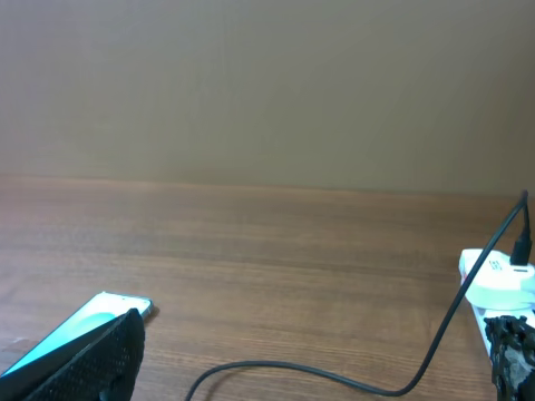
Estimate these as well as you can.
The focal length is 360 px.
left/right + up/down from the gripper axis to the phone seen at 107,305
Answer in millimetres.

The gripper should go 213 mm to the left and 175 mm down.

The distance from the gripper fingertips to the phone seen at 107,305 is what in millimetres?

347 mm from the fingertips.

